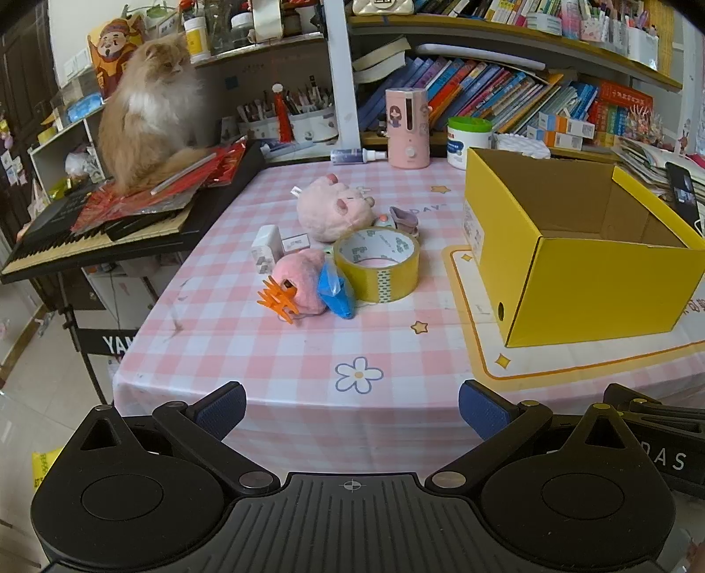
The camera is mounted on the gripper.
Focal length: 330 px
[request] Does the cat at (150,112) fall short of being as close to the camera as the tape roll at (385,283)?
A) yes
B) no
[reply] A
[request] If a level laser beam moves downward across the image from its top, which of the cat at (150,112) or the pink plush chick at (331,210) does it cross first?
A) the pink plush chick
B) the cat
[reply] B
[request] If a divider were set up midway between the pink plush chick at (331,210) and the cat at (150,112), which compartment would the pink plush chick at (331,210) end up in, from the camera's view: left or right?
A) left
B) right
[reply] B
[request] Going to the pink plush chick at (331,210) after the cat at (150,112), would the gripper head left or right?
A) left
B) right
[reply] B
